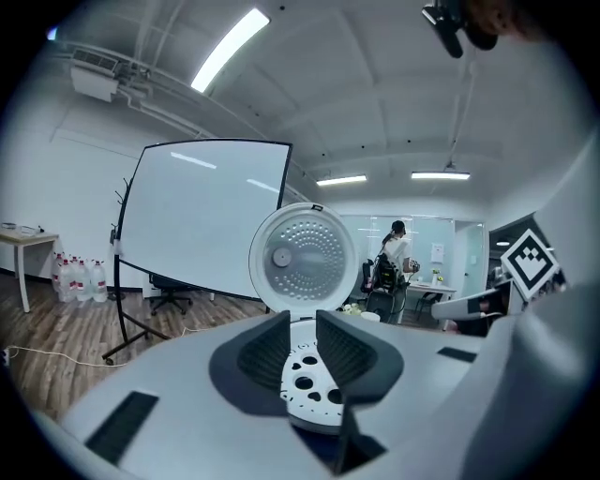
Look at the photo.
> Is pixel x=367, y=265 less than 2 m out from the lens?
nope
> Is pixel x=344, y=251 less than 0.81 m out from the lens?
yep
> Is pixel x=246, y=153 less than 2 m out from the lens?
yep
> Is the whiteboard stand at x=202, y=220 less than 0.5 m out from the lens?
nope
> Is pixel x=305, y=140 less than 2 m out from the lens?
nope
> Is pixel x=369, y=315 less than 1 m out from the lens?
yep
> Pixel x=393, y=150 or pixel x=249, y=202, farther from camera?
pixel x=393, y=150
